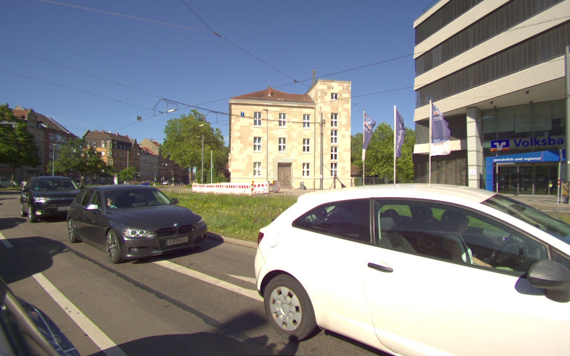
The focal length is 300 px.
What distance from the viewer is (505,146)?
2805 centimetres

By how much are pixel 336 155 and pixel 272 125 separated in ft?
33.7

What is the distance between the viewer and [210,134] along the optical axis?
66186 millimetres

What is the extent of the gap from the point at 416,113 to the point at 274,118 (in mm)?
18612

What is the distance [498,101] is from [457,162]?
7.99 meters

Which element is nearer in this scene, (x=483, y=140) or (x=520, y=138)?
(x=520, y=138)

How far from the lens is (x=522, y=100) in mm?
25954

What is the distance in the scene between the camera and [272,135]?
140 ft

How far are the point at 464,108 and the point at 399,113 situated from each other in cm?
1065

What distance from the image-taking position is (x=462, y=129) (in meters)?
30.9

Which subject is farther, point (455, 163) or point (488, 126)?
point (455, 163)

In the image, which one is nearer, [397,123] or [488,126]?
[397,123]

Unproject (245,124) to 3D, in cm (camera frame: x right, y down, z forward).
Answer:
(-502, -719, 4194)

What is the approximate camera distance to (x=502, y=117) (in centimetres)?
2859

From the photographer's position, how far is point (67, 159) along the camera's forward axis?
215ft

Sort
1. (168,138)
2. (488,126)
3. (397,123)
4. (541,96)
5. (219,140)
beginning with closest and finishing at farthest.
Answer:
1. (397,123)
2. (541,96)
3. (488,126)
4. (168,138)
5. (219,140)

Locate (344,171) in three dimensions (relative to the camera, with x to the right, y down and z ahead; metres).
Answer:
(9.23, -0.76, 42.74)

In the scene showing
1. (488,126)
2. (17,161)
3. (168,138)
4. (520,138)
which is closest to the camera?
(520,138)

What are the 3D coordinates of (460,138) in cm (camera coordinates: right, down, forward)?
(1893, -395, 3119)

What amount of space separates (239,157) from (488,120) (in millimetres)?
29207

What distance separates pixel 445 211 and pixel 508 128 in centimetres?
3306

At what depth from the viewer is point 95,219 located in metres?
5.96

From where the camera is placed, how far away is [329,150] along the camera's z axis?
4239cm
